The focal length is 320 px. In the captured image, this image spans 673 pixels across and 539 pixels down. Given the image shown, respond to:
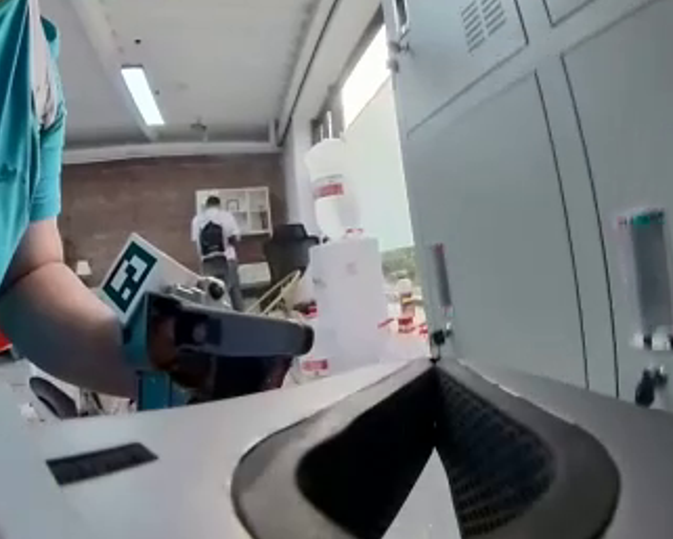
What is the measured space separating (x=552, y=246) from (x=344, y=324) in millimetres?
1108

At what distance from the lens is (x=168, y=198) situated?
14.795 ft

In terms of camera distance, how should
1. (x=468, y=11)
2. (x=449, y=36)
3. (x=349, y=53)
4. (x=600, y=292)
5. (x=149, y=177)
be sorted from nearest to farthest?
(x=600, y=292) < (x=468, y=11) < (x=449, y=36) < (x=349, y=53) < (x=149, y=177)

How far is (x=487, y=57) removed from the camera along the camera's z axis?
0.871 ft

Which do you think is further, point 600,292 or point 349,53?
point 349,53

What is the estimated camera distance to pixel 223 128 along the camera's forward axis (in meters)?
4.73

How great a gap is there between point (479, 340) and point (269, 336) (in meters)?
0.26

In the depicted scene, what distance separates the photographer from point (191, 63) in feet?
11.77

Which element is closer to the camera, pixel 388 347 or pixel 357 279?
pixel 388 347

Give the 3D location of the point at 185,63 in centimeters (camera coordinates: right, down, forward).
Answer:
(-208.9, -245.7, 355.6)

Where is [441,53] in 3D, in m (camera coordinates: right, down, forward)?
(0.126, -0.287, 0.341)

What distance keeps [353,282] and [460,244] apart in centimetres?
96.6

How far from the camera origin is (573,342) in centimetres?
23.6

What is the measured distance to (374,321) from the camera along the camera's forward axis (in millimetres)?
1244

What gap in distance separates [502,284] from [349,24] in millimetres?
3369

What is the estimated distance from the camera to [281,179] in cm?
481.5

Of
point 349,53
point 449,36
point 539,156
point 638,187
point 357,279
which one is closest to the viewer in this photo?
point 638,187

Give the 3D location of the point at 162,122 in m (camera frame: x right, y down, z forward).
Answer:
(-2.839, -2.118, 4.614)

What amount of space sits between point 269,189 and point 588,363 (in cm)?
488.9

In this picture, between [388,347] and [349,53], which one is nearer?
[388,347]

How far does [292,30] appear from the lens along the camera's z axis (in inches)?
122.66

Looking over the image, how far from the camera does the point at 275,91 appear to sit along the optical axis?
4.52m

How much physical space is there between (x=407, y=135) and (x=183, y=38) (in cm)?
401.5
